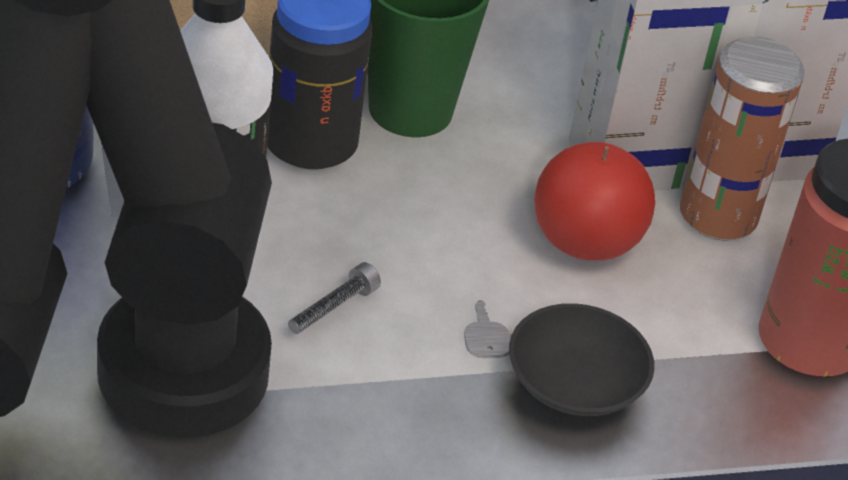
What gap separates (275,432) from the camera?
1.183 metres

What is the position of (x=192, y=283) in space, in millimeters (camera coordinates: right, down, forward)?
(-123, 23, 1092)

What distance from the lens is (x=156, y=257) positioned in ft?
3.550

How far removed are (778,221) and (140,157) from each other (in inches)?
19.43

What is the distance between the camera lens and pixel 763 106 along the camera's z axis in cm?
125.9

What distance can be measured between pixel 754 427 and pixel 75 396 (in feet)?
1.319

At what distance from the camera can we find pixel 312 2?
1.279 m

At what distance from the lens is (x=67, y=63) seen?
99.9 centimetres

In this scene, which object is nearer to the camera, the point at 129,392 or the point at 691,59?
the point at 129,392

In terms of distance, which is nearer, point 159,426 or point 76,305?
point 159,426

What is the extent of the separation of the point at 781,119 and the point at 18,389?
1.644ft

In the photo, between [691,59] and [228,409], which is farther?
[691,59]

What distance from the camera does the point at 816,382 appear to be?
1.261 m

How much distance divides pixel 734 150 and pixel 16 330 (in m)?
0.475

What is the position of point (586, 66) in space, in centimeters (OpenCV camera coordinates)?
(10.7, -11.4, 135.2)

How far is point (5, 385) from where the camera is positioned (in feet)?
3.523

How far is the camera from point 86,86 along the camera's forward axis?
102.3 centimetres

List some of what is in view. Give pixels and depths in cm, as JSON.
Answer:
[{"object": "bowl", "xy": [581, 359], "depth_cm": 124.6}, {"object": "bolt", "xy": [357, 283], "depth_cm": 125.8}]
